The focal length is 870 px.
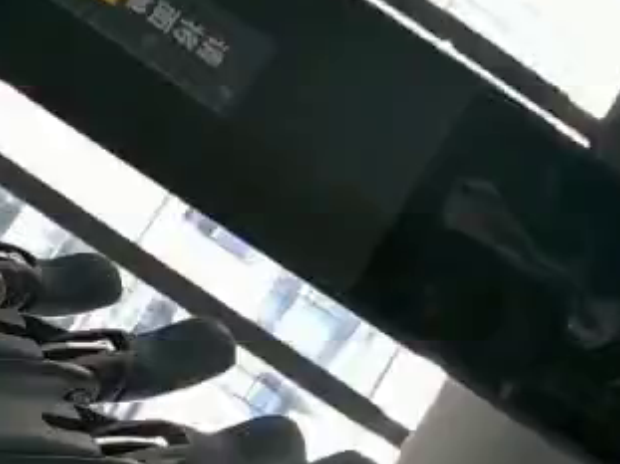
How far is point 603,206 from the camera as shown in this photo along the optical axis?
1.620ft

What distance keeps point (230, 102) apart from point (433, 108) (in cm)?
10.9

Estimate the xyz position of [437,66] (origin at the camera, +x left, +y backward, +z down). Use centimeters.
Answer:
(-6.7, -47.2, -9.0)

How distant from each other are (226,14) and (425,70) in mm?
111

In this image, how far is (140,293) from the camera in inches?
121.34

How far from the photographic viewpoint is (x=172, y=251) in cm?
308.7

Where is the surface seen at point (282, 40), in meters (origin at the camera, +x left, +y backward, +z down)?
(0.015, -0.453, -0.102)

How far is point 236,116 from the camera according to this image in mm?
449

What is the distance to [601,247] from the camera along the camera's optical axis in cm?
49.5

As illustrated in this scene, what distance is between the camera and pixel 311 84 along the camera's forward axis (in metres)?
0.456

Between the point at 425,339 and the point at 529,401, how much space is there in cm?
6.7

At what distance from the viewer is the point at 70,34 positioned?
43.3 centimetres

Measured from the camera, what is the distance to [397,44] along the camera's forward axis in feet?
1.531

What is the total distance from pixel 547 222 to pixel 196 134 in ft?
0.640

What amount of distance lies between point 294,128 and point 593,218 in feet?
0.559

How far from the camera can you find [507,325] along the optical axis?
0.489 m

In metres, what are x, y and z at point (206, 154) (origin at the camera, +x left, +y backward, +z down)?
(0.055, -0.448, -0.041)
